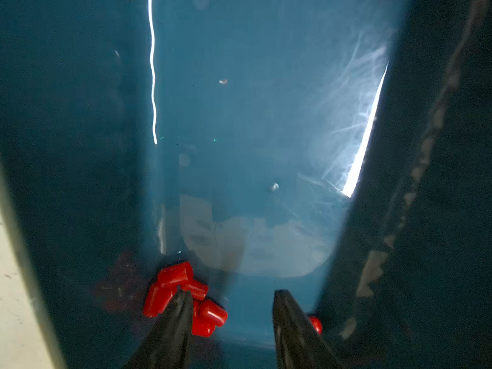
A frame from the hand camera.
<question>what's the in-plane offset to the storage box at (258, 128) from the tool tip's line
I need it in cm. A rough figure will do.</question>
<answer>1 cm right, 6 cm up</answer>
<question>Along the approach direction, how far is the storage box at (258, 128) past the fingertips? I need it in cm. A rough figure will do.</question>
<answer>Around 4 cm</answer>
